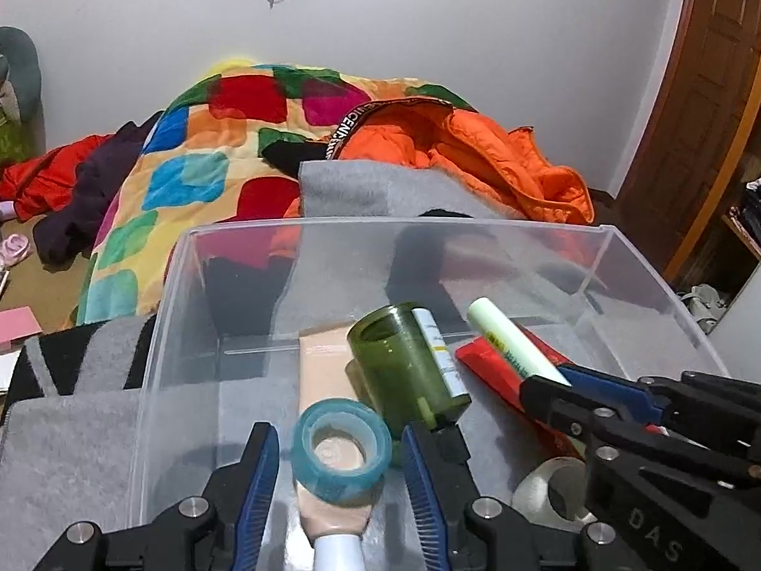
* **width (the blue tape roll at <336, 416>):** 38mm
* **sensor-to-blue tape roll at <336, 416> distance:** 150mm
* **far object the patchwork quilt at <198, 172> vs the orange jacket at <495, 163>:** the patchwork quilt
